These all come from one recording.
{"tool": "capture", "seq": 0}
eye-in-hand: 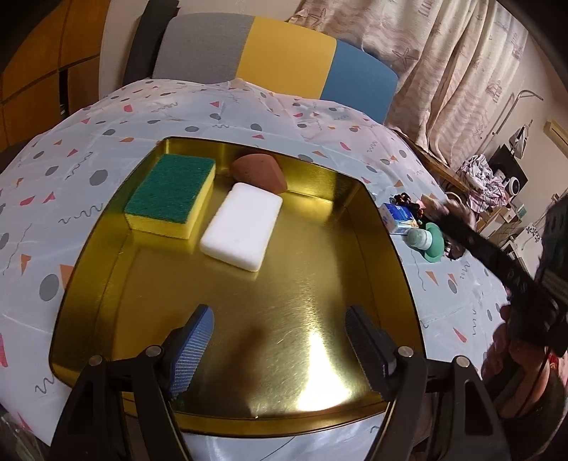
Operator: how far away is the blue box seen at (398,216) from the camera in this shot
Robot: 33.2 centimeters.
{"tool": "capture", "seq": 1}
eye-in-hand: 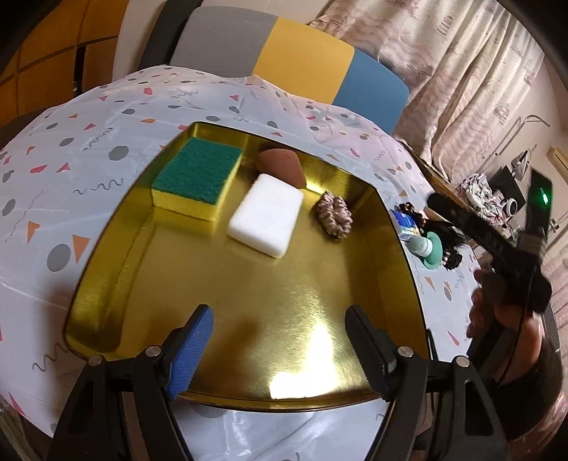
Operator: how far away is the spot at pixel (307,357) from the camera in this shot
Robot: 16.8 centimeters.
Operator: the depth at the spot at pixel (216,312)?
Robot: 16.3 centimeters.
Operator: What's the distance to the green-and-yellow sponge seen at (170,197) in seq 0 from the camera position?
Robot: 18.9 centimeters.
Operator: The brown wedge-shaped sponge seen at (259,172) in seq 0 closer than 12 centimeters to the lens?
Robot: No.
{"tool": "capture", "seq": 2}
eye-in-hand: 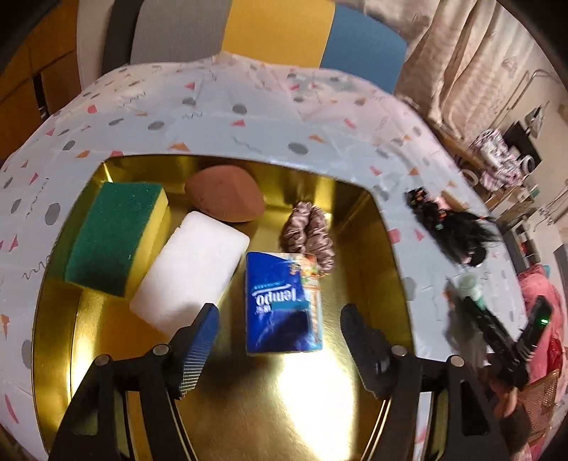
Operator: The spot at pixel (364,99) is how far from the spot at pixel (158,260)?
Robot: 63.4 centimeters.
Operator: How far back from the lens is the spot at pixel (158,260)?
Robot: 14.1 centimeters.
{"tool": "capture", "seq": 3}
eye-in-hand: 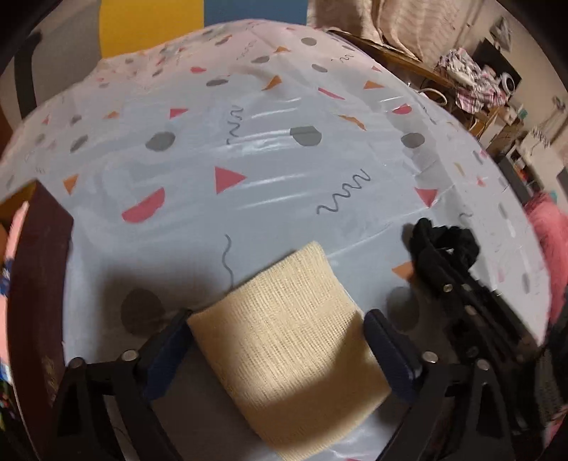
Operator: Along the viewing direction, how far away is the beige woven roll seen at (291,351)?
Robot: 10.0 centimeters.
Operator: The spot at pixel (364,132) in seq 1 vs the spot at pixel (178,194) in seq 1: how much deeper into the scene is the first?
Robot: 46.7 centimeters.
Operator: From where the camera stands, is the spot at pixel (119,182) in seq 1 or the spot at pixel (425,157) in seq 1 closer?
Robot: The spot at pixel (119,182) in seq 1.
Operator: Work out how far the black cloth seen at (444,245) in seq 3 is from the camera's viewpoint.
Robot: 12.6 centimeters.
